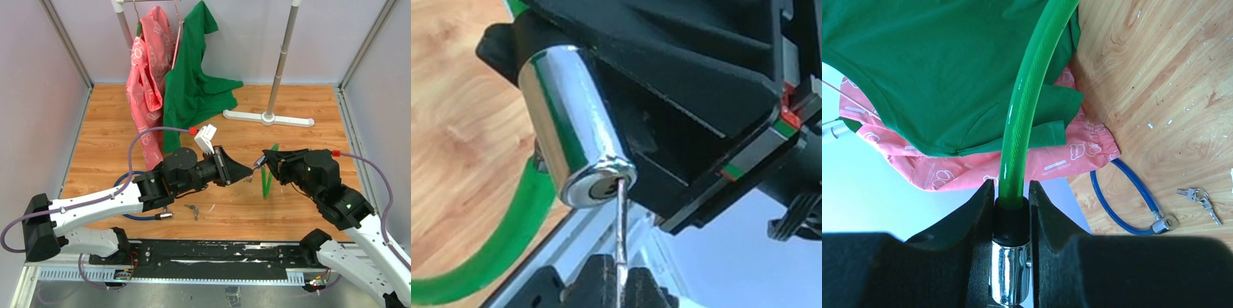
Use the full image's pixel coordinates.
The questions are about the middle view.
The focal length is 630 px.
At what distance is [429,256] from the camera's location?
0.468 metres

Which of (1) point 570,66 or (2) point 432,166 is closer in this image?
(1) point 570,66

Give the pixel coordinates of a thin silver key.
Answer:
(619, 227)

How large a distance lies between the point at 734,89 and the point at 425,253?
0.348 metres

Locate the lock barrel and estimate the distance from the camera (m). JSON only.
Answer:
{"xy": [576, 129], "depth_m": 0.159}

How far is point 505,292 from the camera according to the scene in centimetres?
52.4

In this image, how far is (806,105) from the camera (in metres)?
0.186

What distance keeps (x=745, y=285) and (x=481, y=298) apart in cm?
38.7

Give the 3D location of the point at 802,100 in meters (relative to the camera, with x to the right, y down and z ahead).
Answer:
(0.055, -0.015, 0.186)

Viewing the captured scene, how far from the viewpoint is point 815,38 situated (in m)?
0.209

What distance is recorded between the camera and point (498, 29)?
0.610 ft

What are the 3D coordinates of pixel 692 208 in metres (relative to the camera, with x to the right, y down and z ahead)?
(0.026, 0.019, 0.216)

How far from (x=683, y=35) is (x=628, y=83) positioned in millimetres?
23

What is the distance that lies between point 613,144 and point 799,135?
6.4 centimetres

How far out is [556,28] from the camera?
17.6 cm

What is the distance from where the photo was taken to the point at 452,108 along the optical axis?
53.7cm

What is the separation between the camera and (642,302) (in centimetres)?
11.0

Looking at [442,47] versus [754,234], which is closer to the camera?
[442,47]

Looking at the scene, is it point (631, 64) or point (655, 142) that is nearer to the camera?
point (631, 64)
